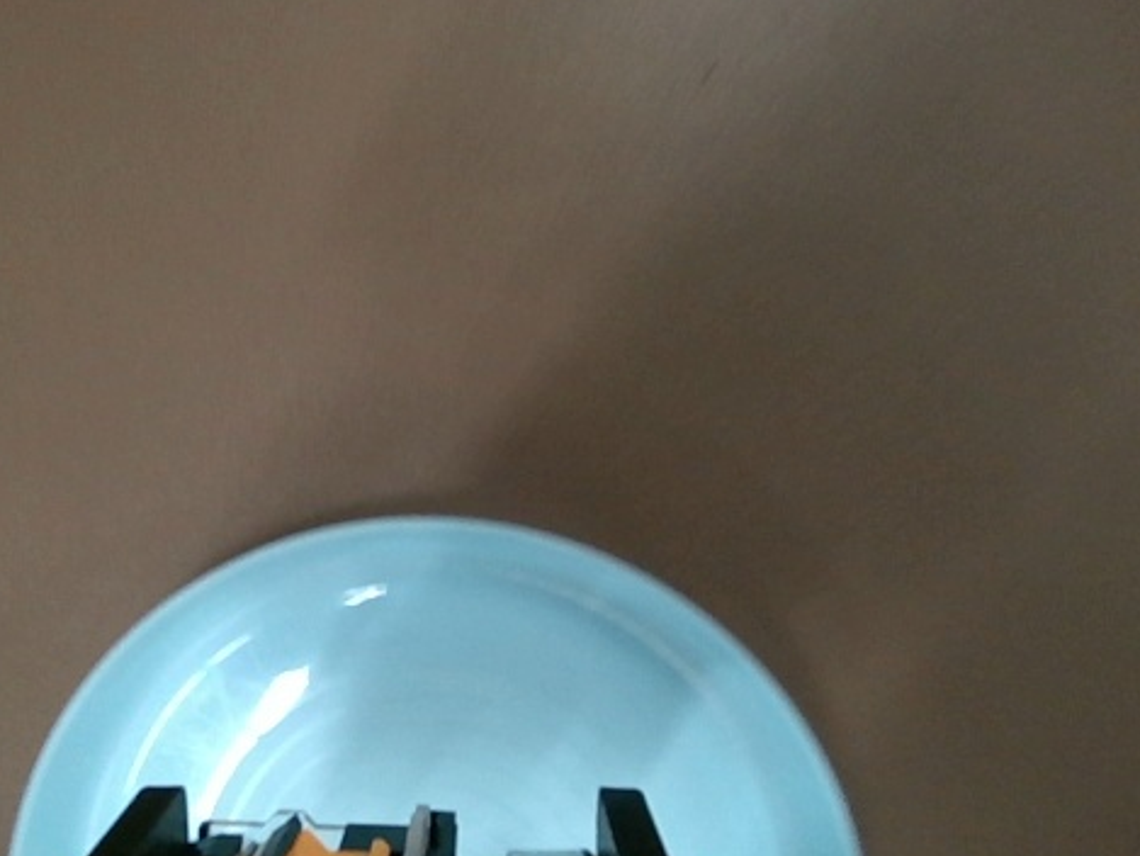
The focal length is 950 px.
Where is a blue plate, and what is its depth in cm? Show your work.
Location: (377, 669)
Edges: (81, 688), (822, 757)
Apparent size = √((822 - 81)² + (757 - 688)²) = 744 px
Actual size ≈ 15.7 cm
Distance = focal length · actual size / apparent size = 950 · 15.7 / 744 = 20.0 cm
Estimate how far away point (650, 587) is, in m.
0.194
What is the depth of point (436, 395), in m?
0.209
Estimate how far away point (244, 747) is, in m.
0.206
